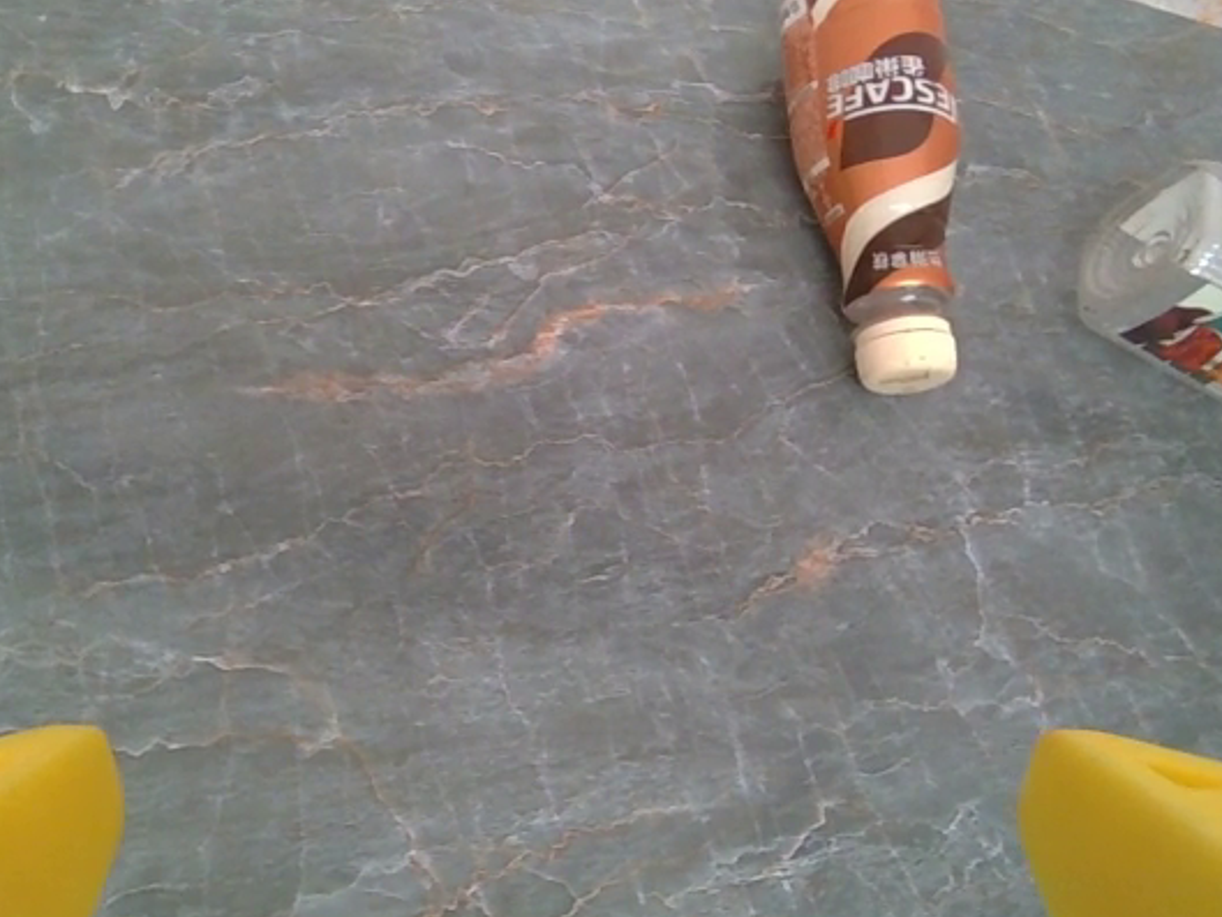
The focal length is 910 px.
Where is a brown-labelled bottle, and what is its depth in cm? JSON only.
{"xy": [874, 109], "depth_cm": 31.3}
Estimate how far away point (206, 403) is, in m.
0.26
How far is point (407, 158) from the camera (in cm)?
31.7
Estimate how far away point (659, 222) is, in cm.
33.3
